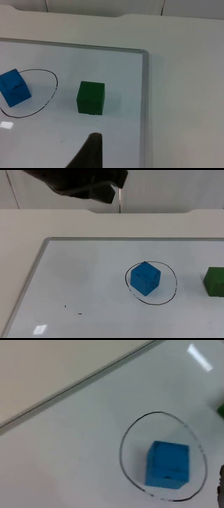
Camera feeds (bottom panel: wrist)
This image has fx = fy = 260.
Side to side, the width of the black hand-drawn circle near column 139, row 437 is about 14.0 centimeters.
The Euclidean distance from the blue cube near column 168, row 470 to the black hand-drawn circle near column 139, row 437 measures 8.8 centimeters.
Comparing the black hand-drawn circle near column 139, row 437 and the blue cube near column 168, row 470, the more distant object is the black hand-drawn circle.
